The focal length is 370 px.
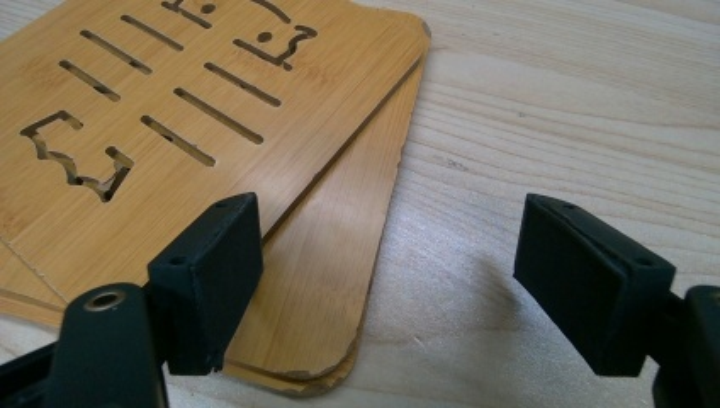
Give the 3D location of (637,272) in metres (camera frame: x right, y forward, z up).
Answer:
(0.046, 0.061, -0.011)

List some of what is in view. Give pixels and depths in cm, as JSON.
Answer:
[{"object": "top mat", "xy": [160, 111], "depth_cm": 13.3}]

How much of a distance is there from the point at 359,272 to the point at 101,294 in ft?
0.203

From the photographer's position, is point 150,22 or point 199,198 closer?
point 199,198

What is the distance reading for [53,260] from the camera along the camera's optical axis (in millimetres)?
106

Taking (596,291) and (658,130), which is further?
(658,130)

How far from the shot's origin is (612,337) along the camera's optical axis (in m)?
0.065

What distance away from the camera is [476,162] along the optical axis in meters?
0.128

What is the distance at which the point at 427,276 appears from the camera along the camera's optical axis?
4.36 inches

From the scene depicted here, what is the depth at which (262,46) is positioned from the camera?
146mm

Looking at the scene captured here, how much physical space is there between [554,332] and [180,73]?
0.508 ft

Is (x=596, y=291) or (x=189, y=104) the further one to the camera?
(x=189, y=104)

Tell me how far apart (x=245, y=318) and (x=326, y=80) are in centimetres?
8.8

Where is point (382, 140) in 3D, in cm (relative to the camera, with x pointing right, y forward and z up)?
(0.8, 12.5, 2.1)

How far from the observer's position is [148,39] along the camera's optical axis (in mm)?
150

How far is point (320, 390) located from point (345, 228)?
4.4cm

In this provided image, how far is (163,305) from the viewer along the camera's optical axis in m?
0.063

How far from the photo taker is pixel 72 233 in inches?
4.33
